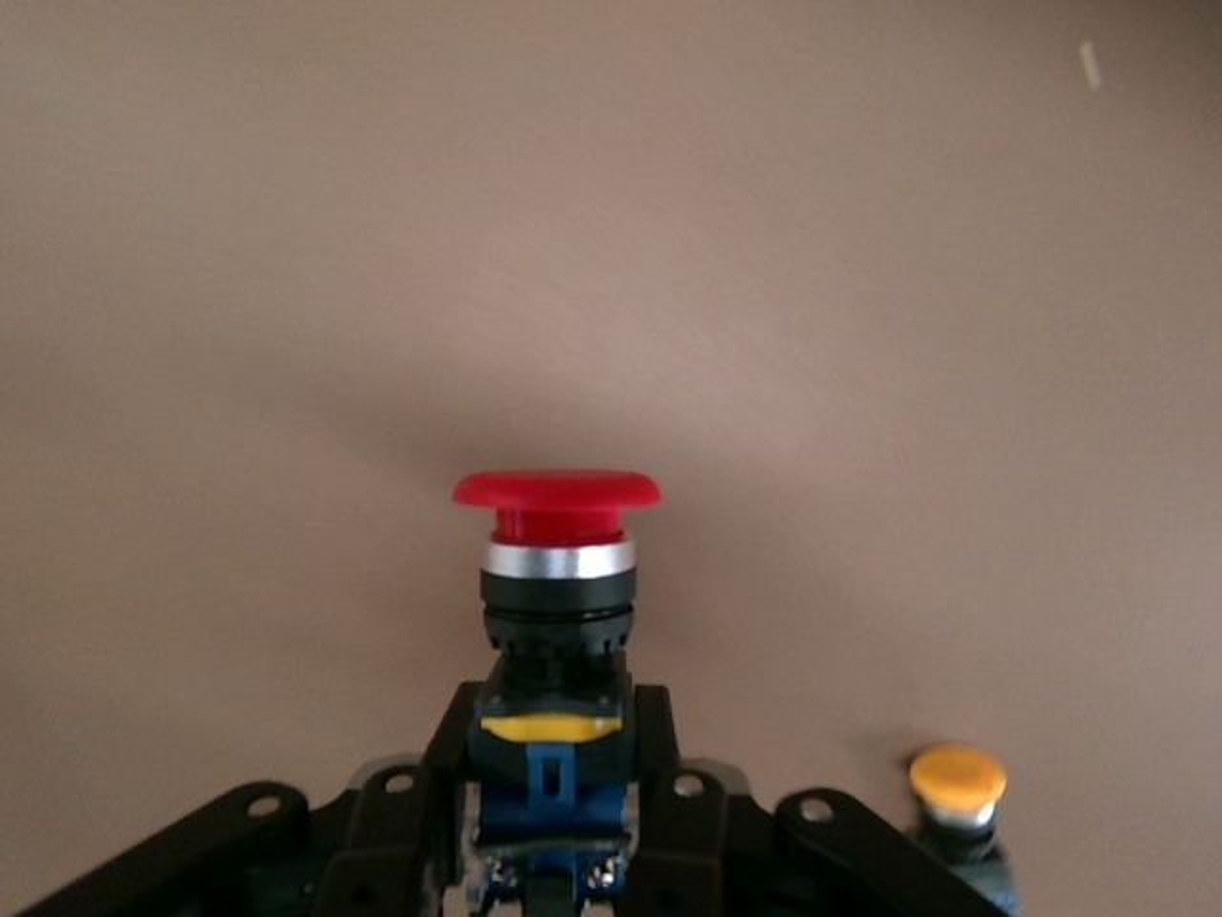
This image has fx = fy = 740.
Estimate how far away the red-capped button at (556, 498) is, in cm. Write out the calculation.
Physical span ≈ 1.4 cm
Edge pixels: (556, 470), (556, 545)
Span in the image = 545 - 470 = 75 px
Distance from the camera = focal length * physical span / span in the image = 740 * 1.4 / 75 = 13.8 cm
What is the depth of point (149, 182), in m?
0.326
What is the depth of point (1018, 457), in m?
0.339
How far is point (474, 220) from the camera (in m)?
0.328
